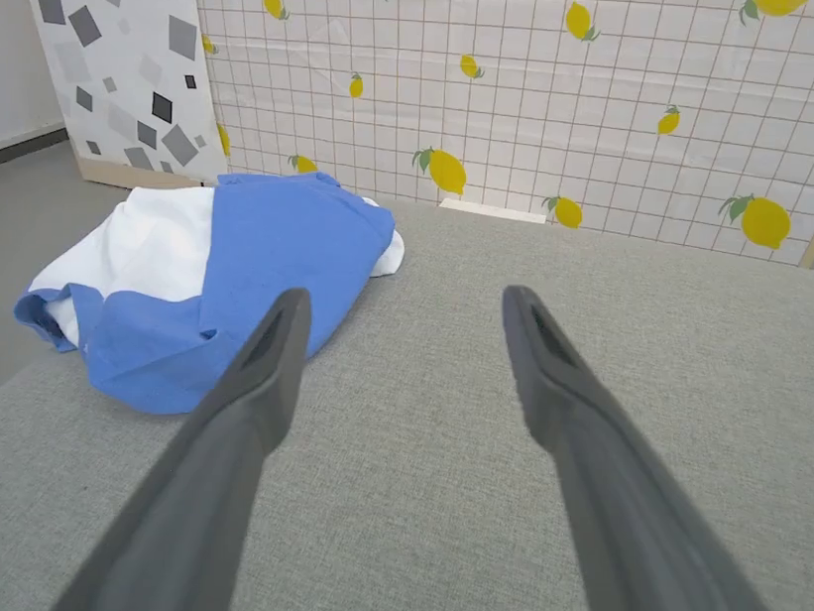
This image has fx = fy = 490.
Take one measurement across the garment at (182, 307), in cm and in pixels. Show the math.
Actual size ≈ 22.4 cm
Edge pixels: (95, 385), (330, 177)
Apparent size = √((330 - 95)² + (385 - 177)²) = 314 px
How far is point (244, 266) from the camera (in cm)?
33.1
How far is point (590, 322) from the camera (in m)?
0.342
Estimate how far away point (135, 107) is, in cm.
124.7
